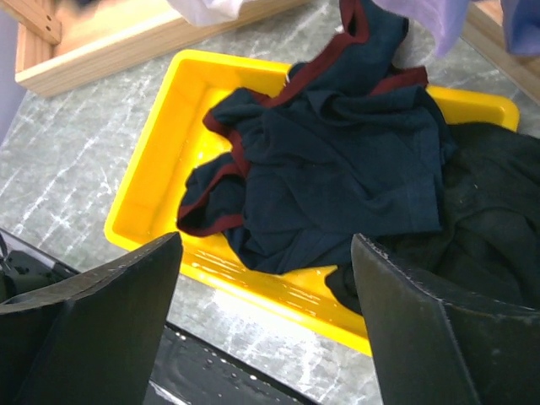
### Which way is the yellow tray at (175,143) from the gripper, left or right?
left

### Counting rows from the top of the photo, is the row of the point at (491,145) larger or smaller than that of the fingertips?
smaller

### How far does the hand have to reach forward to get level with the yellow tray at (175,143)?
0.248 metres

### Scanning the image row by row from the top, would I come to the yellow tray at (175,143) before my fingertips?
yes

